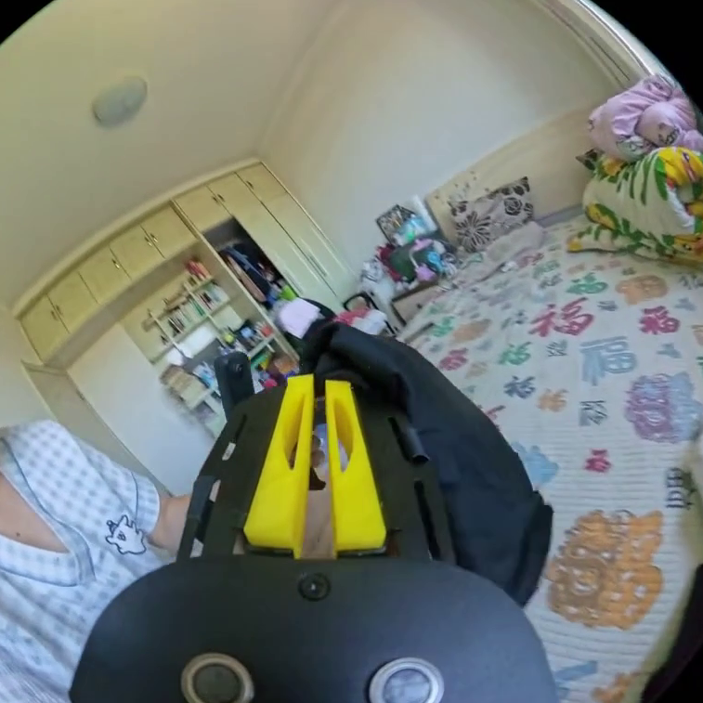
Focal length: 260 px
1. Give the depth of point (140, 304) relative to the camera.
Roughly 2.33 metres.
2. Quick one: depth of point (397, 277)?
Its depth is about 2.44 metres.
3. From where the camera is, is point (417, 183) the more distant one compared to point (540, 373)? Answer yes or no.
yes
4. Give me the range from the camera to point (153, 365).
It's 2.34 metres away.
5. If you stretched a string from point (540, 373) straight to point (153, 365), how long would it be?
3.18 metres or so.
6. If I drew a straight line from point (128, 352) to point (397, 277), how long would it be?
Straight line: 2.95 metres.
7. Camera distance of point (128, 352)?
The depth is 2.21 metres.
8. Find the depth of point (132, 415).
The camera is 2.12 metres from point (132, 415).
